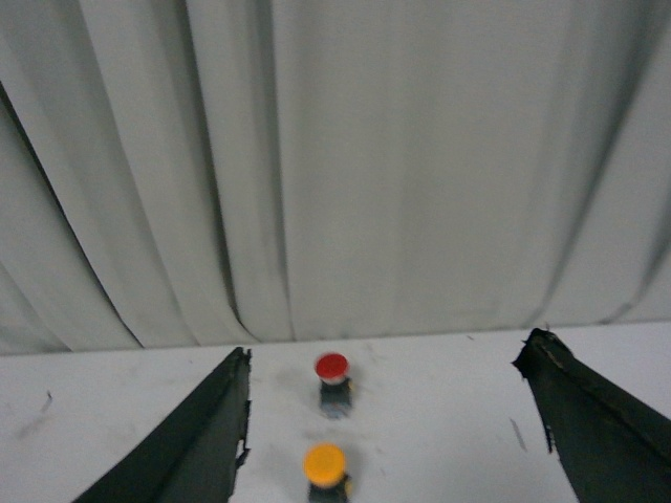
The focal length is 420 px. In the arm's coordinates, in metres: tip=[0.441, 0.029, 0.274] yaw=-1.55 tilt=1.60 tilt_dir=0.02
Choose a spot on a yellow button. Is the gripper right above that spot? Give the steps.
Yellow button: at (326, 468)
Going straight down, the gripper lands: below the image
Offset right in the image ≈ -0.035 m
Offset up in the image ≈ 0.157 m
Image right, in the arm's axes = (cos(yaw), sin(yaw)) = (cos(-1.55), sin(-1.55)) = (0.021, -1.000)
Image up, in the arm's axes = (-sin(yaw), cos(yaw)) = (1.000, 0.021)
Move = offset right · image right + offset up · image up = -0.035 · (0.021, -1.000) + 0.157 · (1.000, 0.021) = (0.156, 0.038) m
Goal = tip + move = (0.441, 0.029) + (0.156, 0.038) = (0.597, 0.067) m
Distance to move = √(0.156² + 0.038²) = 0.161 m
Lined up (within 0.02 m)? 0.161 ≥ 0.02, so no
